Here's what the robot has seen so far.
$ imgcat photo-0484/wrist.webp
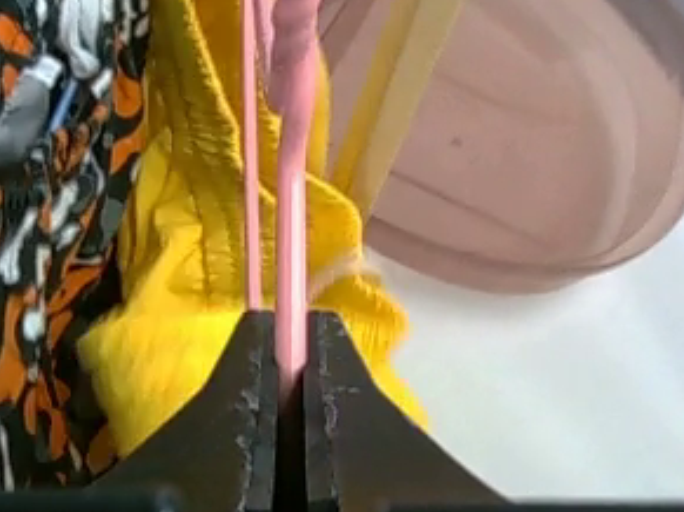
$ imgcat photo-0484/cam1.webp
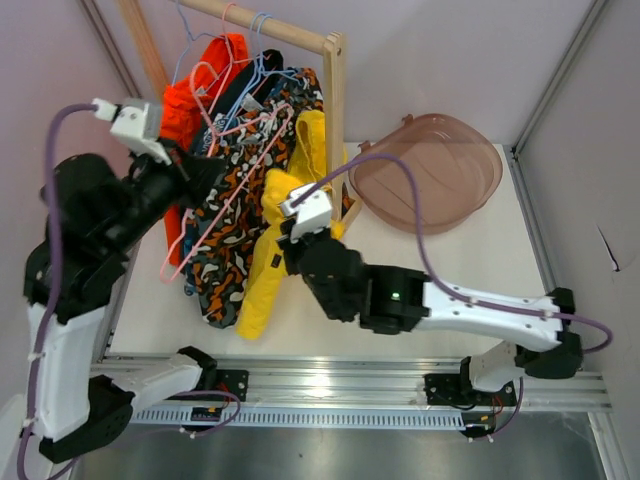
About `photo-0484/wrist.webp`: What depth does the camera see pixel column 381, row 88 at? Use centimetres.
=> 41.2
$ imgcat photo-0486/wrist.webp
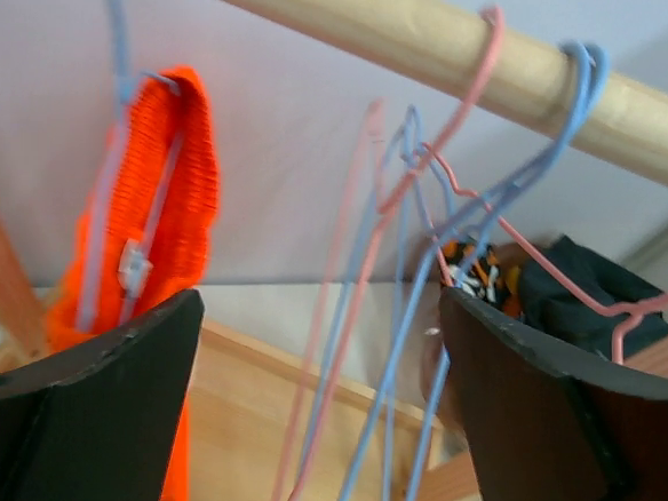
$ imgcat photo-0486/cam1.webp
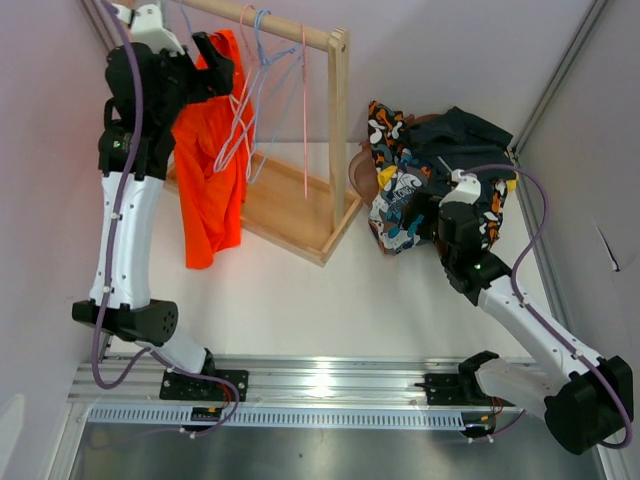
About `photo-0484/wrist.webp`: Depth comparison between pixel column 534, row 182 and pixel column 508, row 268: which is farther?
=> pixel column 534, row 182
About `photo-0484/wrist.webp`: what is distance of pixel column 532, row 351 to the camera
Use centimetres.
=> 75.0
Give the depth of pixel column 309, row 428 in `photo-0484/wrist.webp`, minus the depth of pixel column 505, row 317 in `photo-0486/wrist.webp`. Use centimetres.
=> -2.3
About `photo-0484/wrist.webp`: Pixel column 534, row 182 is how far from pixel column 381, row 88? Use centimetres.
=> 46.0
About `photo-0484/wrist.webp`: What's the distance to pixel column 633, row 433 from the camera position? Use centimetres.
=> 73.3
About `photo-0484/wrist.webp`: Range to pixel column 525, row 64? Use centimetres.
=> 92.5
